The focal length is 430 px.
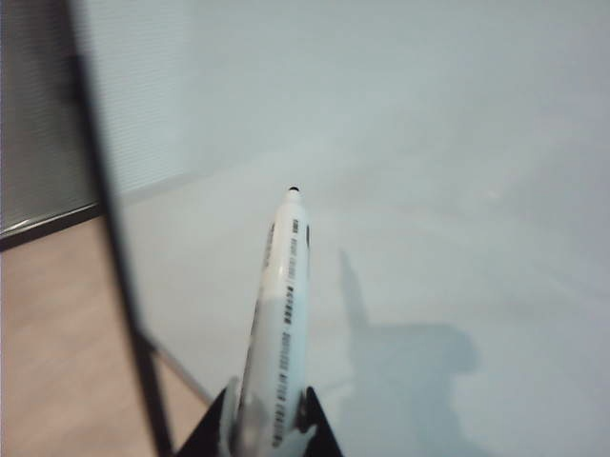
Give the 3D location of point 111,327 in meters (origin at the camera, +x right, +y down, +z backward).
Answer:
(-0.767, 0.385, -1.676)

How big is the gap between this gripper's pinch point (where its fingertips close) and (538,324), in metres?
0.194

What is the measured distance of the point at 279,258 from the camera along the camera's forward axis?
0.425ft

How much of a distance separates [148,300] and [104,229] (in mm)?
132

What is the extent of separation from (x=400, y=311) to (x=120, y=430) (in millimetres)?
1321

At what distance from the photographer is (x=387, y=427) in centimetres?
35.9

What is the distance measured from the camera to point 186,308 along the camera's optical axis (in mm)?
594

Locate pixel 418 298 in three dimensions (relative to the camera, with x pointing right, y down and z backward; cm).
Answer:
(7.2, 4.8, -28.9)

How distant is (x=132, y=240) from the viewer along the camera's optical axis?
670 millimetres

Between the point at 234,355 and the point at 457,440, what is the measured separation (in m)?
0.295

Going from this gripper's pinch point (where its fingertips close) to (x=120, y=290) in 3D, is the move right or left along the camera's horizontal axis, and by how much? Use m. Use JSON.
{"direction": "left", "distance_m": 0.302}

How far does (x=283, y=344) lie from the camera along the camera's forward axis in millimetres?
108

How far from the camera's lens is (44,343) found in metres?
1.602

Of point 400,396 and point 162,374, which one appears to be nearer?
point 400,396

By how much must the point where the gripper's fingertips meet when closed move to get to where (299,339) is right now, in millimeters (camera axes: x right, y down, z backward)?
(6, -8, -17)

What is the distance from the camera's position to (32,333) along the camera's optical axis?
163.7cm

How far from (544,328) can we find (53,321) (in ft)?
6.144

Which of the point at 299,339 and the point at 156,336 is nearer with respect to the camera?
the point at 299,339

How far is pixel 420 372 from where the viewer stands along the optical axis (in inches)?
12.06

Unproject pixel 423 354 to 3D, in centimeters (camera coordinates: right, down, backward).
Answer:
(7.8, 8.8, -29.8)

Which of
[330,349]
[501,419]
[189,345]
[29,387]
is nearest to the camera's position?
[501,419]

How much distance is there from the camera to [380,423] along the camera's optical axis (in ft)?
1.193

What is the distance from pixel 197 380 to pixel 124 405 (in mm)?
927

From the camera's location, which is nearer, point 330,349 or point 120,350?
point 330,349

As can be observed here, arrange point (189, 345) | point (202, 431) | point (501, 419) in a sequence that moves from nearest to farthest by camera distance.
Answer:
point (202, 431) < point (501, 419) < point (189, 345)

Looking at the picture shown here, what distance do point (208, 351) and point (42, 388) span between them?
1191 mm
